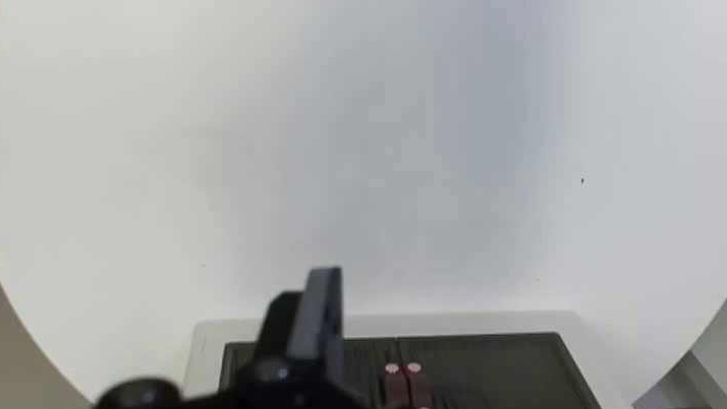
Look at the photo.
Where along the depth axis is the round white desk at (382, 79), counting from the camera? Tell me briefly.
About 80.4 cm.

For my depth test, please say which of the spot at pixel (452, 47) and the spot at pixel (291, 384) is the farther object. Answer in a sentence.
The spot at pixel (452, 47) is the more distant one.

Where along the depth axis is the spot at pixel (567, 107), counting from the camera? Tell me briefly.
Roughly 82.8 cm from the viewpoint.

